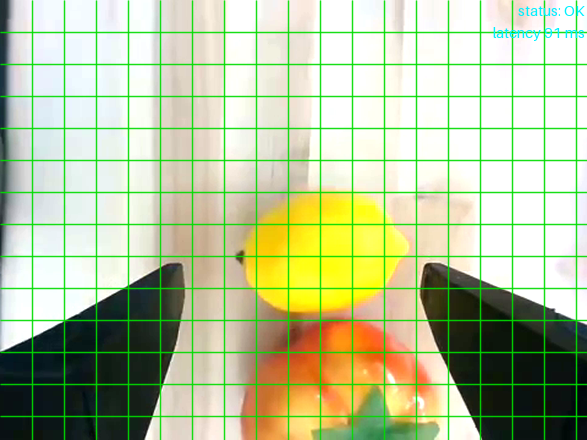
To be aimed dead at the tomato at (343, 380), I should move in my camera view down.
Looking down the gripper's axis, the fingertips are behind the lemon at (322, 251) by 41 millimeters.
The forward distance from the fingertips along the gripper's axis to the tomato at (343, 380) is 18 millimeters.
